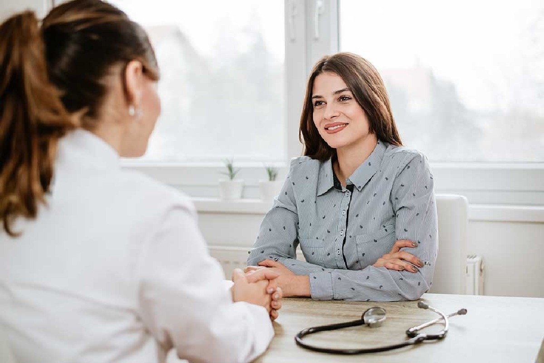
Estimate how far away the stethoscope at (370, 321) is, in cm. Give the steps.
Edge pixels: (295, 335), (465, 314)
True size ≈ 32.4 cm
Size in the image = √((465 − 295)² + (335 − 314)²) = 171 px
Focal length ≈ 610 px
Depth = focal length × true size / size in the image = 610 × 32.4 / 171 = 115.6 cm
